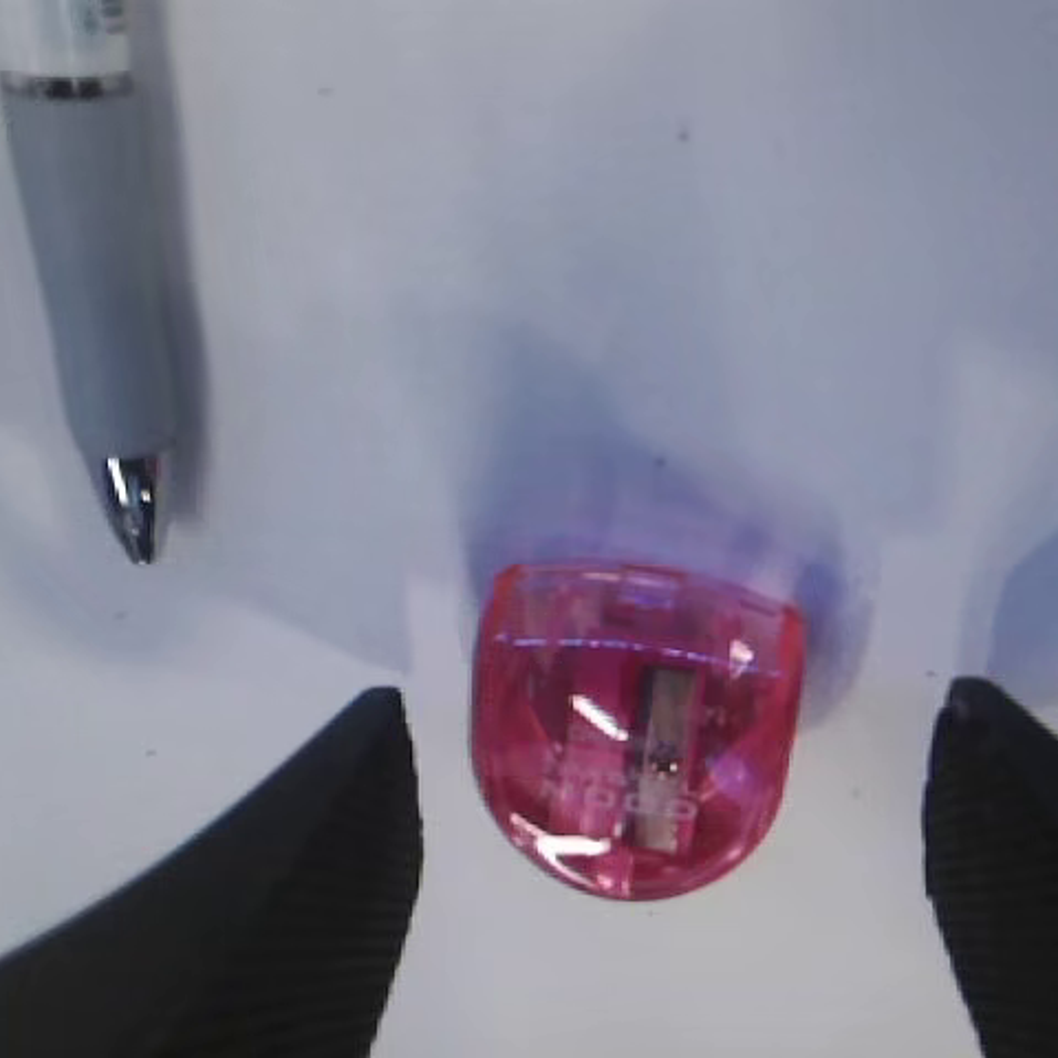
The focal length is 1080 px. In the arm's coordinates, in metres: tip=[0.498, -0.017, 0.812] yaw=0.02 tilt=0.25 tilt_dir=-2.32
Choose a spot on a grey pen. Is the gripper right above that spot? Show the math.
Grey pen: pixel (60, 49)
Going straight down, the gripper lands at: (663, 713)
Offset right in the picture ~ -0.060 m
Offset up in the picture ~ 0.065 m
Picture right, in the arm's axes = (cos(yaw), sin(yaw)) = (cos(0.02), sin(0.02)) = (1.000, 0.020)
Picture up, in the arm's axes = (-sin(yaw), cos(yaw)) = (-0.020, 1.000)
Move = offset right * picture right + offset up * picture up = -0.060 * (1.000, 0.020) + 0.065 * (-0.020, 1.000) = (-0.061, 0.064) m
New position = tip + move = (0.498, -0.017) + (-0.061, 0.064) = (0.437, 0.047) m
Distance to move = sqrt((-0.061)**2 + 0.064**2) = 0.088 m
Lined up (within 0.02 m)? 0.088 >= 0.02, so no
